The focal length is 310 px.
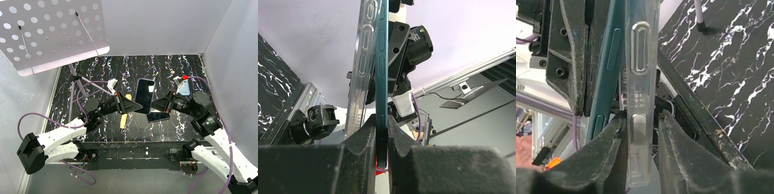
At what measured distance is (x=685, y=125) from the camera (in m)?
0.599

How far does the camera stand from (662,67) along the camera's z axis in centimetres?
74.3

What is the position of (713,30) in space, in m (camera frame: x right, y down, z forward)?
(0.145, -0.141, 0.644)

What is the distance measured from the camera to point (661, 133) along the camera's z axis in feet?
0.370

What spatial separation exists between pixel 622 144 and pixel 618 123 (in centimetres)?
1.8

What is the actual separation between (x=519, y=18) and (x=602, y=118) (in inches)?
8.17

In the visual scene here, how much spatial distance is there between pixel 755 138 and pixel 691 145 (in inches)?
15.98

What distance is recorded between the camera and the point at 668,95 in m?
0.668

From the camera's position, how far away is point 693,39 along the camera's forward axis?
691mm

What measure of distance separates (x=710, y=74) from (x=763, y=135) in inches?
7.05

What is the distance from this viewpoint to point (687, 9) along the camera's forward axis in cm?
75.3

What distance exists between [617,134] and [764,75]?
0.444m

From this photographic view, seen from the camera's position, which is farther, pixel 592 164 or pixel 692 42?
pixel 692 42

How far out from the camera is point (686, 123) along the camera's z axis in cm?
59.9

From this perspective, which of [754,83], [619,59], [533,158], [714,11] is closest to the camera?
[619,59]

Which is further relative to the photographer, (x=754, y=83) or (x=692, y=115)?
(x=692, y=115)

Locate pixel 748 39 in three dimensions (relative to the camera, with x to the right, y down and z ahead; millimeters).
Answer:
(189, -106, 558)

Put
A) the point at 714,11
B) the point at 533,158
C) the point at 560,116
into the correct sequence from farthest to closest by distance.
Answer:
the point at 533,158
the point at 560,116
the point at 714,11

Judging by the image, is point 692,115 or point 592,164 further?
point 692,115

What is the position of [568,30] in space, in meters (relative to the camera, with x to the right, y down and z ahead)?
(-0.047, -0.041, 0.188)

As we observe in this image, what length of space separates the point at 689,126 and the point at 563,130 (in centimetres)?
58.7

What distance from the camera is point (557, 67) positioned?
8.80 inches

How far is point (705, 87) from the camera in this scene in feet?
1.971
